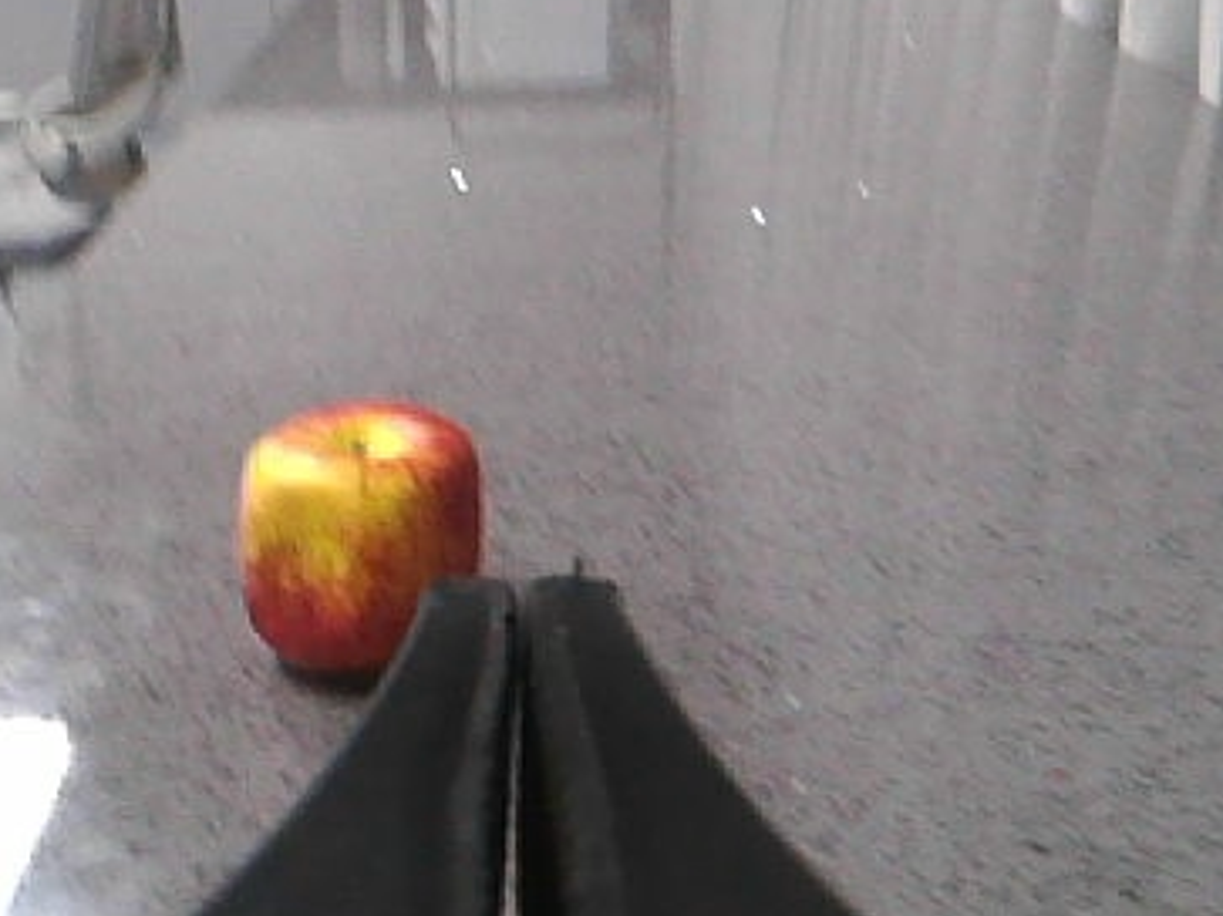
the apple width estimate: 6.6 centimeters
camera-to-apple distance: 44.3 centimeters
